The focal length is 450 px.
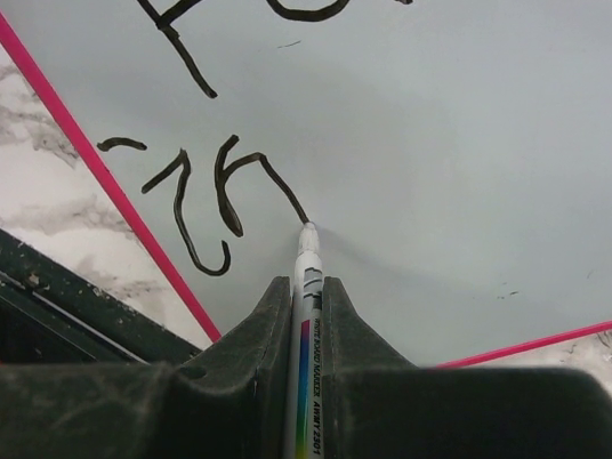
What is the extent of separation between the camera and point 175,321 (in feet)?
1.044

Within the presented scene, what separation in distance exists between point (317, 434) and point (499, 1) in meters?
0.141

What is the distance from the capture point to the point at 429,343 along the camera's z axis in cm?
23.3

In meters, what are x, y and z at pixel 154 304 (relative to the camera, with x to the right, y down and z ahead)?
(-0.108, 0.053, 0.326)

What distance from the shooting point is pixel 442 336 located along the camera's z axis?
23.1 cm

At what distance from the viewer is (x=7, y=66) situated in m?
0.416

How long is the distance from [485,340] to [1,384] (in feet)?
0.773

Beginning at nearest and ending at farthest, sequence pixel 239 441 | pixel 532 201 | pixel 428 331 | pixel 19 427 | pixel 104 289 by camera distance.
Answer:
1. pixel 19 427
2. pixel 239 441
3. pixel 532 201
4. pixel 428 331
5. pixel 104 289

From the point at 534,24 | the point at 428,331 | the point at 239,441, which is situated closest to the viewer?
the point at 239,441

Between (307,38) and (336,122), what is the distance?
0.031 m

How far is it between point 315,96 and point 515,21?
72 millimetres

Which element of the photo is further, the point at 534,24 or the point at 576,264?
the point at 576,264

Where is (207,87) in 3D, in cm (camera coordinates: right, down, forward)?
(-3.4, -5.0, 15.8)

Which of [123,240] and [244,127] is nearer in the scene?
[244,127]

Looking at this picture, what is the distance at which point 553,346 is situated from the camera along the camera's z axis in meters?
0.250

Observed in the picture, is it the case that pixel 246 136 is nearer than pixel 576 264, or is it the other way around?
pixel 246 136

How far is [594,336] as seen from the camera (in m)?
0.248

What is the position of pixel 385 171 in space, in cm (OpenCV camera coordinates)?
(3.2, -2.3, 17.6)

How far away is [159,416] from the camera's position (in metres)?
0.040

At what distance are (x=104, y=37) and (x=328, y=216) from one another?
0.336 ft

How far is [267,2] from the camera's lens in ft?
0.469

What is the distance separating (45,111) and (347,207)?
0.331 meters

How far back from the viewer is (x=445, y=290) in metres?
0.212
